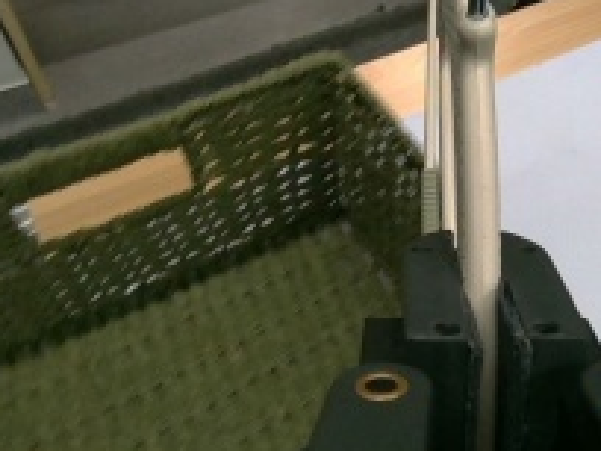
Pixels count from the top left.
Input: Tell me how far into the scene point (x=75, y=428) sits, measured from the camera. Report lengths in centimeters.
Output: About 33.9cm.
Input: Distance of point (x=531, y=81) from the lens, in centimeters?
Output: Somewhere near 50.5cm.
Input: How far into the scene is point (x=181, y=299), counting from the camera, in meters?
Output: It's about 0.382m away.
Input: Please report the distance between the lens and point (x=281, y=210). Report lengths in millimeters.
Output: Somewhere near 399mm.
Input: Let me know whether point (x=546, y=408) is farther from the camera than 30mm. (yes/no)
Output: Yes
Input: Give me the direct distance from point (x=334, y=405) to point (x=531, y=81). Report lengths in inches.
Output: I get 19.5in.
